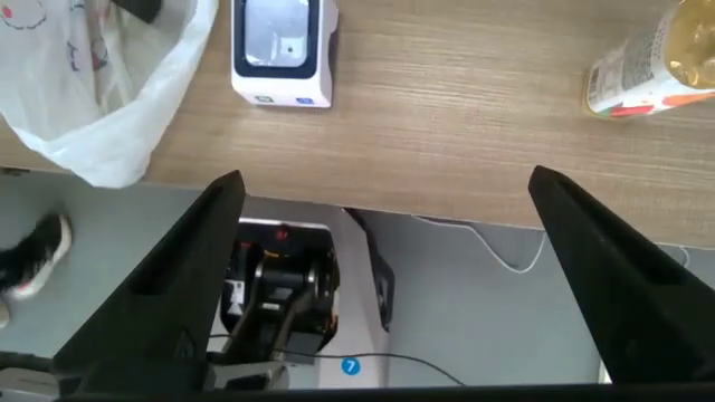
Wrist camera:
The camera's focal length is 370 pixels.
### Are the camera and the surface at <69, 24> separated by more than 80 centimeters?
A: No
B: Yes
A

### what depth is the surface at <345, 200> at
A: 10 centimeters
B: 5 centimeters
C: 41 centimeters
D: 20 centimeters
C

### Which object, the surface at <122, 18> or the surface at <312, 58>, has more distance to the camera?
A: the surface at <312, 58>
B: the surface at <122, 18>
B

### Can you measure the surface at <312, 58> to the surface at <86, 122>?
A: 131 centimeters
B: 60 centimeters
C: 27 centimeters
C

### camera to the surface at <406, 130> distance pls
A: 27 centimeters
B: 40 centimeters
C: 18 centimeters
B

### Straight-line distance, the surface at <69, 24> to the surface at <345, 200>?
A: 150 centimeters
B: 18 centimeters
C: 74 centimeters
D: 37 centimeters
D

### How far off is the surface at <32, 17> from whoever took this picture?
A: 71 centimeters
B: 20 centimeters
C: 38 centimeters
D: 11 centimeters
C

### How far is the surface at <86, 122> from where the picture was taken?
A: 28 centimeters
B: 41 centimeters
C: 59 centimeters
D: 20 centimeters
B

